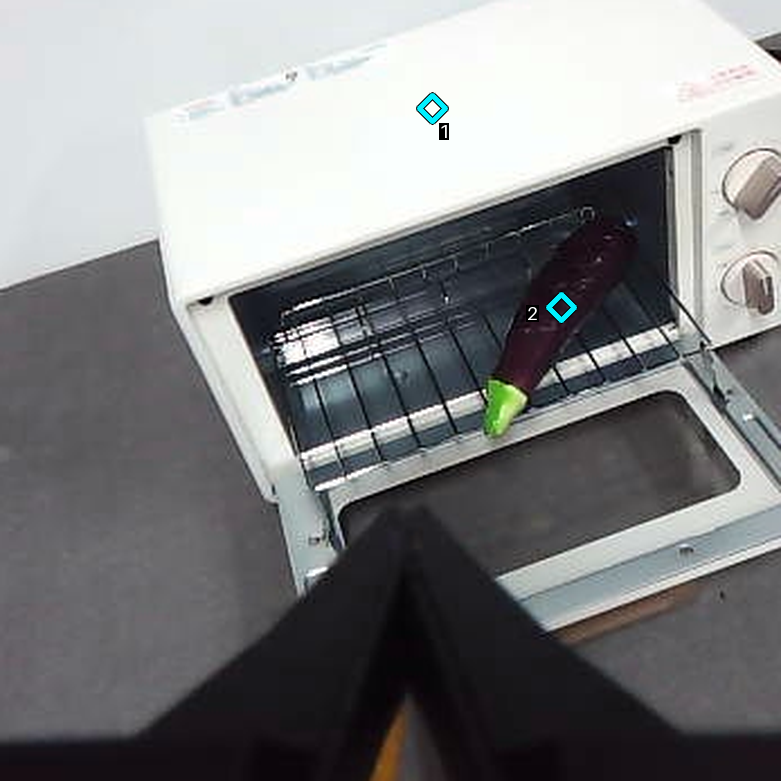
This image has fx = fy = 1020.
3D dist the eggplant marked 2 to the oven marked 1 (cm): 14.0
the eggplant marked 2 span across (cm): 3.6
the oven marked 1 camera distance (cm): 60.4
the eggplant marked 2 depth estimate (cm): 60.0
